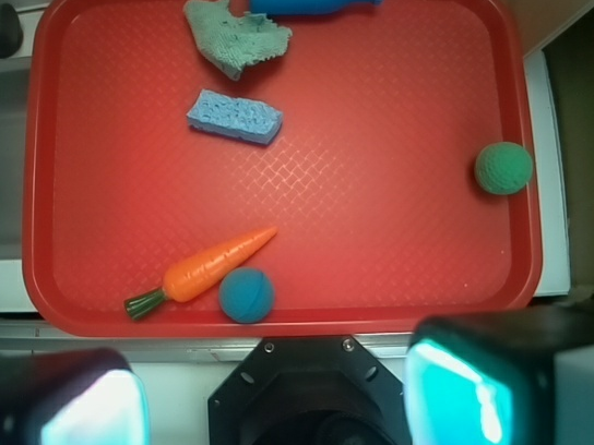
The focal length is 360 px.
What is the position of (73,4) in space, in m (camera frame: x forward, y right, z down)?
(0.287, -0.189, -0.186)

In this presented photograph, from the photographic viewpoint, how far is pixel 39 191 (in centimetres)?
26.7

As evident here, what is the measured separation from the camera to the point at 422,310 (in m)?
0.278

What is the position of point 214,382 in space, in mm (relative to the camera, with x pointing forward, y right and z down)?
(269, -64, 124)

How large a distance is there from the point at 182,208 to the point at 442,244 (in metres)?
0.210

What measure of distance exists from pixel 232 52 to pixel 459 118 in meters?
0.192

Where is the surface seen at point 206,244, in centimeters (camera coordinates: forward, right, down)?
(28.1, -7.1, 1.7)

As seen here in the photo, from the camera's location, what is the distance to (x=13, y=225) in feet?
0.924

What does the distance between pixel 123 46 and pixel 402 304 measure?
0.314 m

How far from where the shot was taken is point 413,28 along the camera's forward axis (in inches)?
12.34

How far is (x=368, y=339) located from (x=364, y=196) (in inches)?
4.44

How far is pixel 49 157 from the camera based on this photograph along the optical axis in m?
0.278

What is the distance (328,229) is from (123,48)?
229mm

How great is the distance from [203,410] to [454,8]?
40.2cm

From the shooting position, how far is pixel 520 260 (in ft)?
0.946

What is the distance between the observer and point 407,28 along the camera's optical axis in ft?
1.027

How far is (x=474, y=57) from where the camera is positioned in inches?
12.35

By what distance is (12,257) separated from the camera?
0.280 meters
